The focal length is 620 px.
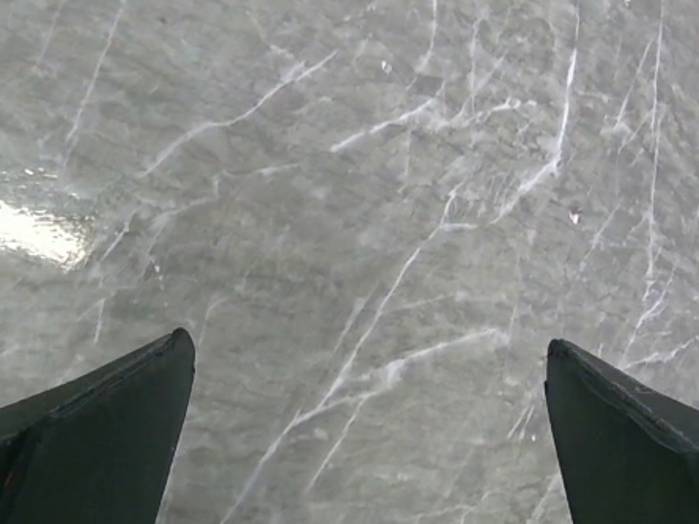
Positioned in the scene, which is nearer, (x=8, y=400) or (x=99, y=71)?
(x=8, y=400)

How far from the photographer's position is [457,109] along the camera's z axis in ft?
1.296

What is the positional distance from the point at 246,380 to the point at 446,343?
127 millimetres

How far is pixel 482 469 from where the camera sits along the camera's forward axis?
1.249 ft

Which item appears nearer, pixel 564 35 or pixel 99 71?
pixel 99 71

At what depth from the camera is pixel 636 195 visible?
0.475 metres

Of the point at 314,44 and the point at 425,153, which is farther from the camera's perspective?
the point at 425,153

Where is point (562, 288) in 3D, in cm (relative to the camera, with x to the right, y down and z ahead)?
(15.1, 1.9, 42.7)

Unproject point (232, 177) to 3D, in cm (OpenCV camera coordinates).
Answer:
(-5.9, -4.3, 32.0)

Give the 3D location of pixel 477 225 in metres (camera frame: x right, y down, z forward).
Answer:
(0.083, -0.023, 0.395)

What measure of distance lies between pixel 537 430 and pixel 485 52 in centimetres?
25.6

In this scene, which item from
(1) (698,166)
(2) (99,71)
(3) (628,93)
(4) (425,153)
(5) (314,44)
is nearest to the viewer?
(2) (99,71)

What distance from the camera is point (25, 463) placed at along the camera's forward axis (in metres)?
0.085

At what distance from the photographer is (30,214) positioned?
27.6cm

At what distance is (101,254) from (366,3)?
0.209 m

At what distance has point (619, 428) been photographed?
0.320 feet

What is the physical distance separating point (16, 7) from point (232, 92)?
99 millimetres

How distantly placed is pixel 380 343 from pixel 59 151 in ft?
0.619

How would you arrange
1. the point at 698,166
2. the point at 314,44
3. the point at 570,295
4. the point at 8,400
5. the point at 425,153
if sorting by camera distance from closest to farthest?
the point at 8,400 < the point at 314,44 < the point at 425,153 < the point at 570,295 < the point at 698,166

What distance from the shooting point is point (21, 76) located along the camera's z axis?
279mm

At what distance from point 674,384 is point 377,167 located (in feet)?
1.032

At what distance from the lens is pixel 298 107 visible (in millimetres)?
342

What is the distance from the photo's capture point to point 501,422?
391 millimetres
